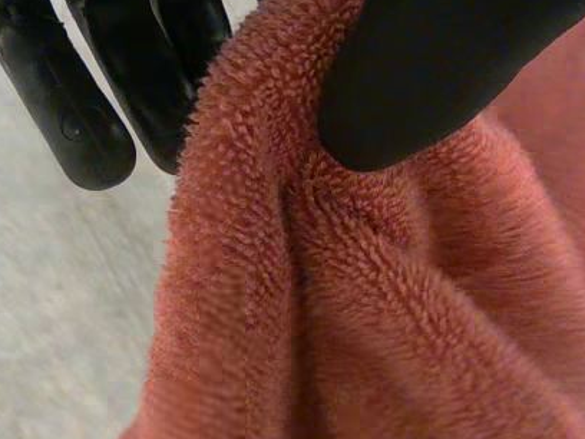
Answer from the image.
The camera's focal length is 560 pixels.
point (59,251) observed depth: 61 cm.
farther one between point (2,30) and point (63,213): Point (63,213).
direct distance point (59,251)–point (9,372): 13 cm.
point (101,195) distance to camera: 64 cm.
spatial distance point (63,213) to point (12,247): 7 cm.
